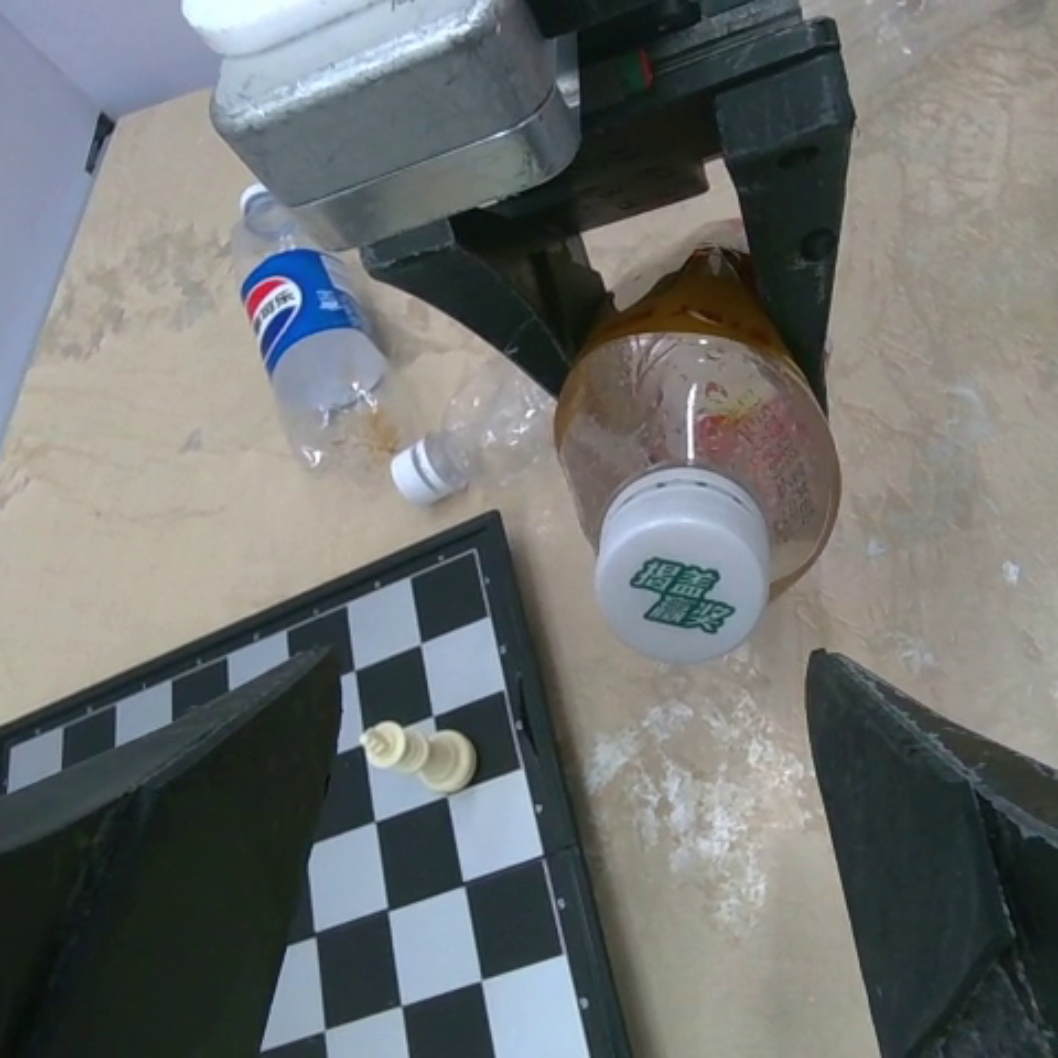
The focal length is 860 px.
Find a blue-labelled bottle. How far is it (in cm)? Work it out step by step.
Location: (311, 320)
Edge pixels: (261, 347), (360, 309)
Span in pixels = sqrt((360 - 261)**2 + (347 - 309)**2) = 106 px
Real span ~ 5.6 cm
Depth = focal length * real span / span in pixels = 860 * 5.6 / 106 = 45.4 cm
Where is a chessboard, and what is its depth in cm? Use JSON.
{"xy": [428, 948], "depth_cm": 33.8}
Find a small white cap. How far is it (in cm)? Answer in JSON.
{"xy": [424, 468], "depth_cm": 42.1}
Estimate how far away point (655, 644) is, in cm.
15.1
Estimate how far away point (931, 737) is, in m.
0.103
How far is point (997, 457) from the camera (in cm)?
35.9
